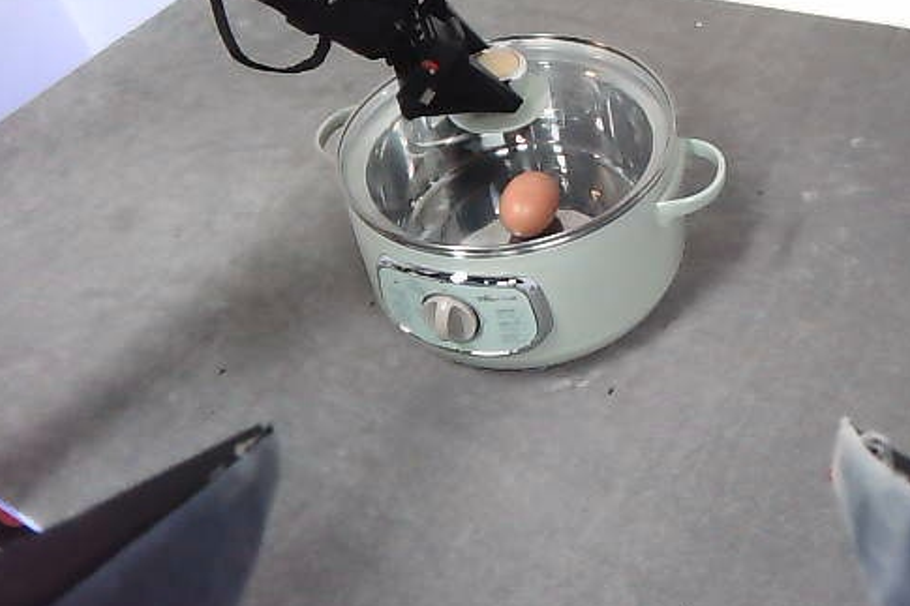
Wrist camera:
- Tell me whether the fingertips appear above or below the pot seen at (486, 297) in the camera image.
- below
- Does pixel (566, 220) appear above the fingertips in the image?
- yes
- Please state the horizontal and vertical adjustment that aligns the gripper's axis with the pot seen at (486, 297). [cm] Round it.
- left by 5 centimetres; down by 13 centimetres
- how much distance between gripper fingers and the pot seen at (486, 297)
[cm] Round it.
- 40 centimetres
